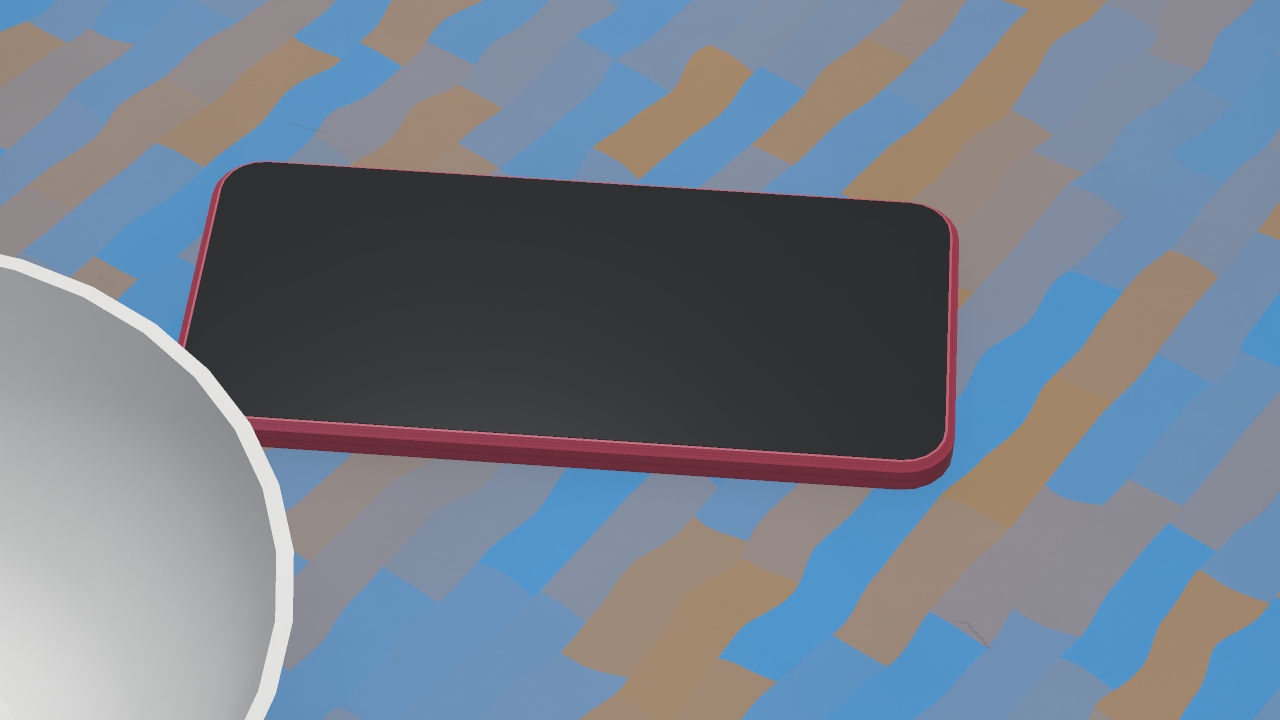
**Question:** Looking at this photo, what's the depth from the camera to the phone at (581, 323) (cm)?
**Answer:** 69.5 cm

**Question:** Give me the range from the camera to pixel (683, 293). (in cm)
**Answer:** 70.1 cm

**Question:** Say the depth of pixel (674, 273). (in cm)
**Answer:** 70.5 cm

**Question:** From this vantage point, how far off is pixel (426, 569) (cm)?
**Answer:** 66.2 cm

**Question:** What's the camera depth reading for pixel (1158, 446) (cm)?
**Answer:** 68.6 cm

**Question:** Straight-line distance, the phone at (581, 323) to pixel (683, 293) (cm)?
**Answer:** 2.2 cm

